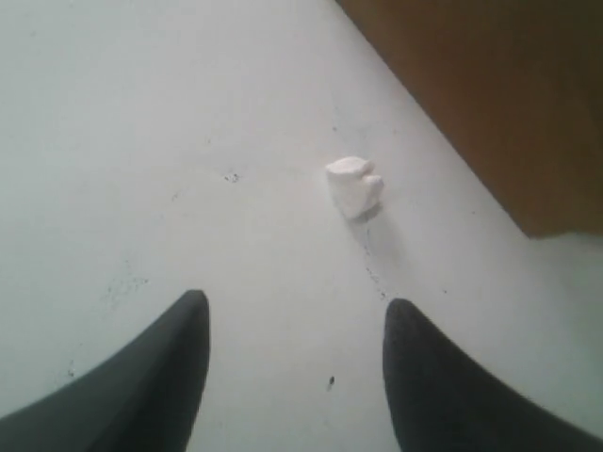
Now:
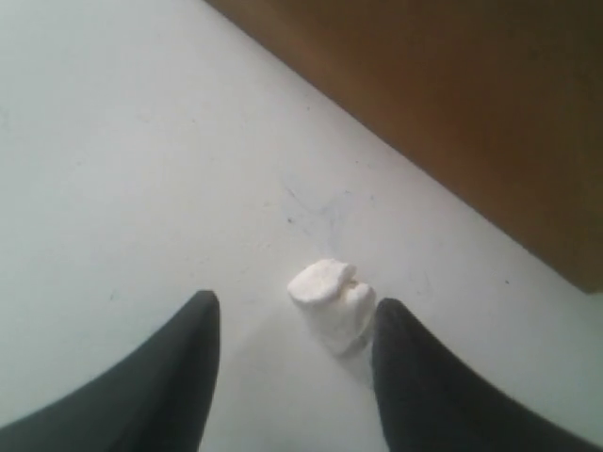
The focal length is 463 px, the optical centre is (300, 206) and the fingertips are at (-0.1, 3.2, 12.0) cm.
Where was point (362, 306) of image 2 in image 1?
[373, 189]
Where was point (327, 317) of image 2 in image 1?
[348, 189]
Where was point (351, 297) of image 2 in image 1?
[368, 180]
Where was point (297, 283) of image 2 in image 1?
[332, 165]
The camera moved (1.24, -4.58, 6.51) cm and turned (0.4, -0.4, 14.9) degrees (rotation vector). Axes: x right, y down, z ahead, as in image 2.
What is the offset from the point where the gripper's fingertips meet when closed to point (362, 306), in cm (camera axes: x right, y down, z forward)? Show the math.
Match in image 1: (373, 189)
Lens distortion: small
Without the rotation = (373, 189) rotated by (-0.4, 0.4, -14.9) degrees = (370, 174)
Shift in y = 174 - 306 = -132 px
Pixels from centre = 174 - 206 = -32 px
Depth = (focal length * move down - pixels from centre * move ahead) / shift = (463 * (-4.58) - (-32) * 6.51) / (-132) = (-2120.54 - (-208.32)) / (-132) = -1912.22 / (-132) = 14.5 cm
Right of the camera = (x - centre x) * depth / focal length = (362 - 300) * 14.5 / 463 = 1.9 cm
Down from the camera = (y - centre y) * depth / focal length = (306 - 206) * 14.5 / 463 = 3.1 cm
Offset = (right, down, depth) - fingertips = (1.9, 3.1, 14.5) - (-0.1, 3.2, 12.0) = (2.0, -0.1, 2.5) cm
If I closed now, would that point be between the fingertips? no
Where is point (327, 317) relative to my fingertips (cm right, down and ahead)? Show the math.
Match in image 1: (348, 189)
Lens distortion: small
Without the rotation = (348, 189) rotated by (-0.4, 0.4, -14.9) degrees = (346, 180)
Shift in y = 180 - 317 = -137 px
Pixels from centre = 180 - 206 = -26 px
Depth = (focal length * move down - pixels from centre * move ahead) / shift = (463 * (-4.58) - (-26) * 6.51) / (-137) = (-2120.54 - (-169.26)) / (-137) = -1951.28 / (-137) = 14.2 cm
Right of the camera = (x - centre x) * depth / focal length = (327 - 300) * 14.2 / 463 = 0.8 cm
Down from the camera = (y - centre y) * depth / focal length = (317 - 206) * 14.2 / 463 = 3.4 cm
Offset = (right, down, depth) - fingertips = (0.8, 3.4, 14.2) - (-0.1, 3.2, 12.0) = (0.9, 0.2, 2.2) cm
If I closed now, would that point be between the fingertips? no
